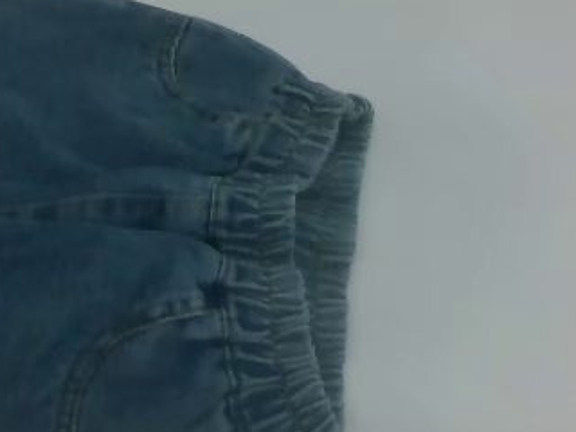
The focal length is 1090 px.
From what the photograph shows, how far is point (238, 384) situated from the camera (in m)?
0.495

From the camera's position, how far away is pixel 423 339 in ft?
1.798

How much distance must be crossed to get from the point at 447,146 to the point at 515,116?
5.2 centimetres

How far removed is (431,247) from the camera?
589 mm

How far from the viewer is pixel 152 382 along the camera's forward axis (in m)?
0.486

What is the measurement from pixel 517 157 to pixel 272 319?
0.205 meters

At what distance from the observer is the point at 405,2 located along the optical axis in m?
0.729

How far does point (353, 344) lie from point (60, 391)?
0.149 m

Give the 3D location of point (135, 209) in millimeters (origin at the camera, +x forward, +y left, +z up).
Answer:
(538, 75, 3)

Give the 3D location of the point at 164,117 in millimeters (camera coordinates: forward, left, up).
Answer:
(592, 67, 53)

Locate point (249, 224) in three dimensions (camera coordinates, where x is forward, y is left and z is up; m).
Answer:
(0.542, 0.019, -0.004)

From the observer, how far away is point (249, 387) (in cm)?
49.5

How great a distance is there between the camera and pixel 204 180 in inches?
21.69

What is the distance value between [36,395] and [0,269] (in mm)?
68

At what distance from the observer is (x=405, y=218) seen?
1.971 ft

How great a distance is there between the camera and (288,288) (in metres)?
0.522

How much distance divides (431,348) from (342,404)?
0.060 meters

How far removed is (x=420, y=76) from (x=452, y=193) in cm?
9.8
